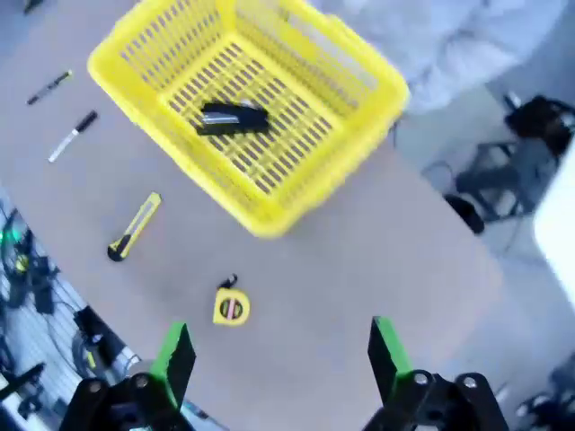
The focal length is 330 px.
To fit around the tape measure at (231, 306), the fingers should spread 5.9 centimeters.
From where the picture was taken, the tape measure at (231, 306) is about 55.7 centimeters away.
